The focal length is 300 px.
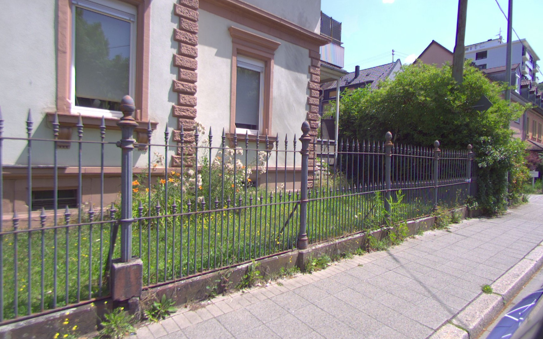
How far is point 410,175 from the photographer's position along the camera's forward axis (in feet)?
33.8

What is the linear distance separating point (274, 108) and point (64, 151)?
5.23 m

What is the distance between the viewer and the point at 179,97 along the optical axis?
5872 mm

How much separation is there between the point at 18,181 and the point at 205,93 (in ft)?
13.0

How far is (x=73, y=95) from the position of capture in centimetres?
498

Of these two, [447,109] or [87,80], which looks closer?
[87,80]

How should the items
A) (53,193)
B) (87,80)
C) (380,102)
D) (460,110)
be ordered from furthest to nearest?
(380,102)
(460,110)
(87,80)
(53,193)

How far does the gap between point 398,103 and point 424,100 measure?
0.96m

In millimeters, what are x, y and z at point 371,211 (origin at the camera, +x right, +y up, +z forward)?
(2056, -841, 6263)

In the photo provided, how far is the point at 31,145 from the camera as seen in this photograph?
14.8 ft

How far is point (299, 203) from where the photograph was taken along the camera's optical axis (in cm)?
726

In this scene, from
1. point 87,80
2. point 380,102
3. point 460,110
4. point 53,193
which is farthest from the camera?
point 380,102

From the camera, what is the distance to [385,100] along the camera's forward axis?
37.6 feet

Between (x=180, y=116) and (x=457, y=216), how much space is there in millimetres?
6514

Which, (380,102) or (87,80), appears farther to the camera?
(380,102)

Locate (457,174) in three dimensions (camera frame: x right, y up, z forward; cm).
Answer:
(530, -14, 865)

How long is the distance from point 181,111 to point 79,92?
1.69 meters

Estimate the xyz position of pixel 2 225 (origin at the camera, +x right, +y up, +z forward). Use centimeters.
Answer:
(-378, -76, 426)

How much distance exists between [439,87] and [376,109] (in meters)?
2.42

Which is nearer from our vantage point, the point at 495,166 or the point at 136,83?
the point at 136,83

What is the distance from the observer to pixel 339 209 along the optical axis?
245 inches

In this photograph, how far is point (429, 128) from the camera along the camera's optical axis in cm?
913

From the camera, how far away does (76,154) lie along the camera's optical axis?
4.75 m
